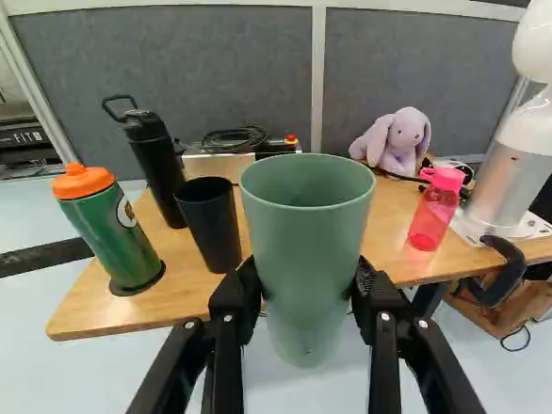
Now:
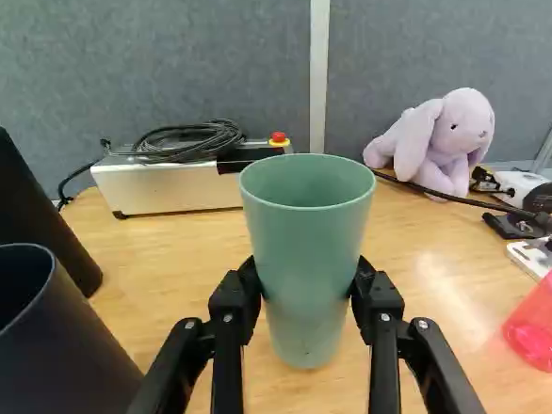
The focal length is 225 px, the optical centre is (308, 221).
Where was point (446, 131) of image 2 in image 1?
[396, 134]
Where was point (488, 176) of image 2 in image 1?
[430, 163]
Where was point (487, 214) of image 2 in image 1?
[422, 187]
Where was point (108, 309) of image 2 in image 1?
hidden
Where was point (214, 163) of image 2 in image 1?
[253, 153]
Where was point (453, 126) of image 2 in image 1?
[399, 131]
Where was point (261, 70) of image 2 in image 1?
[279, 93]
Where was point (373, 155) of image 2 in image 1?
[356, 150]
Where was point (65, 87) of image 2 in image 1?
[151, 103]
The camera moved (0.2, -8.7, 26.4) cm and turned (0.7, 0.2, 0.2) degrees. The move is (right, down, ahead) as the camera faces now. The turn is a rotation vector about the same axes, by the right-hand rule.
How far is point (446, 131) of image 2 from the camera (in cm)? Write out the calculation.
Same point in image 1: (396, 134)
Lens distortion: small
With the camera's turn undone = (396, 134) rotated by (-0.7, -0.2, -0.2) degrees = (394, 137)
Parallax in x = 394 - 446 = -52 px
Pixels from centre = 394 - 308 = 86 px
Depth = (focal length × move right - pixels from centre × move ahead) / parallax = (225 × 0.2 - 86 × 26.4) / (-52) = (45 - 2270.4) / (-52) = -2225.4 / (-52) = 42.8 cm
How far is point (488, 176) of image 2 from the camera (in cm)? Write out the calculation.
Same point in image 1: (430, 163)
Lens distortion: small
With the camera's turn undone = (430, 163) rotated by (-0.7, -0.2, -0.2) degrees = (428, 166)
Parallax in x = 428 - 488 = -60 px
Pixels from centre = 428 - 308 = 120 px
Depth = (focal length × move right - pixels from centre × move ahead) / parallax = (225 × 0.2 - 120 × 26.4) / (-60) = (45 - 3168) / (-60) = -3123 / (-60) = 52.0 cm
